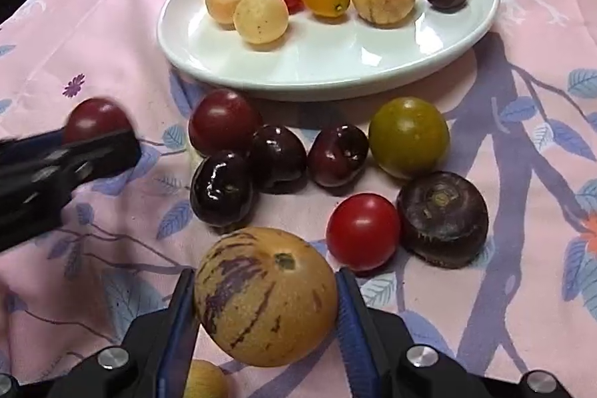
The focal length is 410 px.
(1) How wide should I open the fingers to get around the tomato seen at (365, 223), in cm? A rough figure will do.
Solution: 3 cm.
(2) Can you see whether the plate or the cloth seen at (576, 100) is farther from the camera?
a) the plate
b) the cloth
Solution: a
(3) How far is the cloth seen at (576, 100) away from the tomato seen at (365, 223)?
a) 9 cm
b) 16 cm
c) 31 cm
Solution: b
(4) From where this photo was taken, how far away is the tomato seen at (365, 223)?
a) 16 cm
b) 9 cm
c) 29 cm
Solution: a
